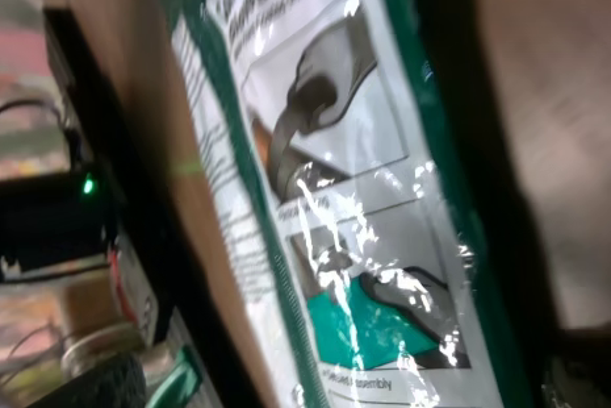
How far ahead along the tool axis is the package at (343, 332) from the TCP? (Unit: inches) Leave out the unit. 1.0
